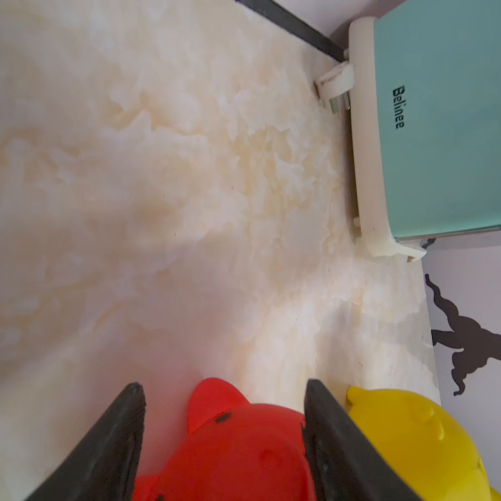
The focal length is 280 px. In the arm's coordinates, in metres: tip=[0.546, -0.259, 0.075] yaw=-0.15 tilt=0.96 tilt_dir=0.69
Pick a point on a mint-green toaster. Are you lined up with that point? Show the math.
Mint-green toaster: pixel (480, 84)
Spot straight below the gripper: (142, 368)
Error right in the image ≈ 0.263 m
Error up in the image ≈ 0.211 m
Image right, in the arm's axes = (cos(yaw), sin(yaw)) = (cos(-0.15), sin(-0.15)) = (0.989, -0.149)
Image up, in the arm's axes = (-sin(yaw), cos(yaw)) = (0.149, 0.989)
Move = error right · image right + error up · image up = 0.263 · (0.989, -0.149) + 0.211 · (0.149, 0.989) = (0.292, 0.169) m
Target = tip + move = (0.546, -0.259) + (0.292, 0.169) = (0.838, -0.090) m
Distance to move = √(0.292² + 0.169²) = 0.337 m
Lined up (within 0.02 m)? 0.337 ≥ 0.02, so no
